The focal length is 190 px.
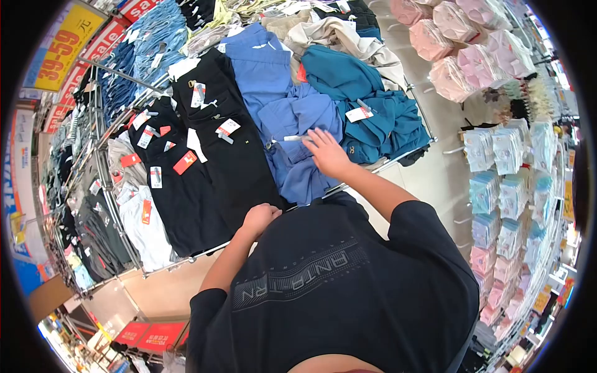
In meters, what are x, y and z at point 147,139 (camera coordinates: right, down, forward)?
(-0.589, -0.191, 0.561)

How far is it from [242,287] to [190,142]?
0.566 metres

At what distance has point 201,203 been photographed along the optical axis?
659mm

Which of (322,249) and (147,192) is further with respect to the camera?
(147,192)

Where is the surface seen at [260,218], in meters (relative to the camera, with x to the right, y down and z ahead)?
(-0.105, 0.087, 0.533)

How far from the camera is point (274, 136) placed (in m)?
0.621

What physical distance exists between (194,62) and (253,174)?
19.44 inches

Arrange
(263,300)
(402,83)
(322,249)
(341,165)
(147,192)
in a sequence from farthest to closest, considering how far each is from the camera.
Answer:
(147,192) > (402,83) > (341,165) > (322,249) > (263,300)

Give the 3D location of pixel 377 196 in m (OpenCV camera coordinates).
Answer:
(0.201, 0.022, 0.452)

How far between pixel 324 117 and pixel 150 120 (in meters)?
0.665

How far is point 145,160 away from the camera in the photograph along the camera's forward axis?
58.3cm

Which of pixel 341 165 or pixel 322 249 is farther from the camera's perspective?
pixel 341 165

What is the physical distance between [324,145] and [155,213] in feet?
2.378

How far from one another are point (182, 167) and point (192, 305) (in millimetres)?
517

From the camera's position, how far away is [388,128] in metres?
0.568

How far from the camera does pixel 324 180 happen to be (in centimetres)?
65.8

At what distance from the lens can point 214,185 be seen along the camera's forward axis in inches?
25.84

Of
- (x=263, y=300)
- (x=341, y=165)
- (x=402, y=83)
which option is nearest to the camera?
(x=263, y=300)

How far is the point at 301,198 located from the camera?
2.182ft

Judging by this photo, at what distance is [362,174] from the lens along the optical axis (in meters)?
0.470

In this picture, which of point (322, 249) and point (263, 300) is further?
point (322, 249)

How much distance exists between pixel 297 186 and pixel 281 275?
16.52 inches

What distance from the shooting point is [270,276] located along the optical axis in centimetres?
26.1
